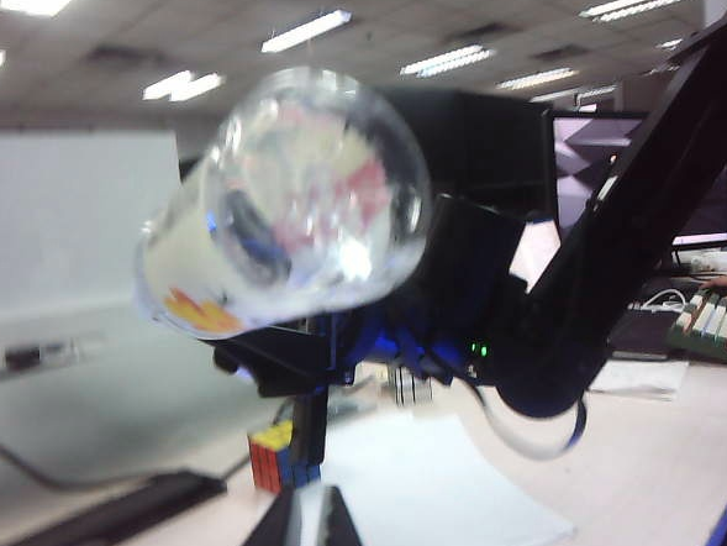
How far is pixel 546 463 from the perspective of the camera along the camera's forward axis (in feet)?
2.110

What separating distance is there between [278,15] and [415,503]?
15.104ft

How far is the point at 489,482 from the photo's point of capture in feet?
2.017

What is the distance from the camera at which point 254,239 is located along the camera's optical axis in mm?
191

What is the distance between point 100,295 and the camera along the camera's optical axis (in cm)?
84.5

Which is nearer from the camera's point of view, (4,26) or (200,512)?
(200,512)

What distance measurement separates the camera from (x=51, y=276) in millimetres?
807

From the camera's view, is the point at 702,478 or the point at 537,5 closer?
the point at 702,478

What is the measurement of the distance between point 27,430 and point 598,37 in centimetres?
605.1

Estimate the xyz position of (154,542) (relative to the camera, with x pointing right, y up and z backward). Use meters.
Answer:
(-0.212, -0.275, -0.576)

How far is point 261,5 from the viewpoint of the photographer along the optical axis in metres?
4.313

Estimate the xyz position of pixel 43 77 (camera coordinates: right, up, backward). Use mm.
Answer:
(-2881, 1765, -5074)

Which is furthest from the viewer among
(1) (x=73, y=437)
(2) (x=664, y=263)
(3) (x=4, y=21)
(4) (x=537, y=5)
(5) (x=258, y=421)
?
(4) (x=537, y=5)

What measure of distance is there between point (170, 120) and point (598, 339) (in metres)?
6.400

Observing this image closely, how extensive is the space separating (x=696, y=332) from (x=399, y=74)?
18.072 ft

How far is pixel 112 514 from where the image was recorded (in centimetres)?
61.4

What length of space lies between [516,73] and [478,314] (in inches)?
256.22

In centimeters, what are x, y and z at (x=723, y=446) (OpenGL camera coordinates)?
(40.9, -19.7, -63.7)

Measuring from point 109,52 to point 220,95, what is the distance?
136.8cm

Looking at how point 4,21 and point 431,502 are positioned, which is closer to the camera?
point 431,502

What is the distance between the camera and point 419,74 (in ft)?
19.620

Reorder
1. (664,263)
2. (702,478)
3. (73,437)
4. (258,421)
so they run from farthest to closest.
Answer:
(664,263), (258,421), (73,437), (702,478)

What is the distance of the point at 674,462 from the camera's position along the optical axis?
615mm
